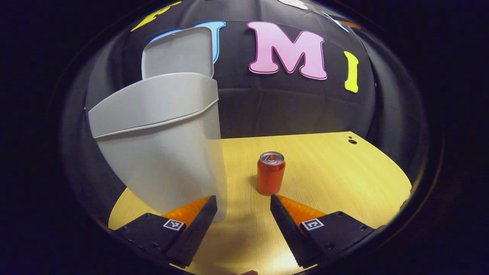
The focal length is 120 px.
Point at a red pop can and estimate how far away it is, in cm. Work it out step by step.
Position in the image: (270, 173)
Edges: (257, 173), (284, 174)
Span in pixels = √((284 − 257)² + (174 − 173)²) = 27 px
Real span ≈ 6.0 cm
Depth = focal length × real span / span in pixels = 120 × 6.0 / 27 = 26.7 cm
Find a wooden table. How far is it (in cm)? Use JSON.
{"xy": [336, 172], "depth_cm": 32.8}
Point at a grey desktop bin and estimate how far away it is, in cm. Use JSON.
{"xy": [160, 152], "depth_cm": 10.6}
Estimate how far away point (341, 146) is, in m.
0.47
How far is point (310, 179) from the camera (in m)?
0.32
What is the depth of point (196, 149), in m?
0.13
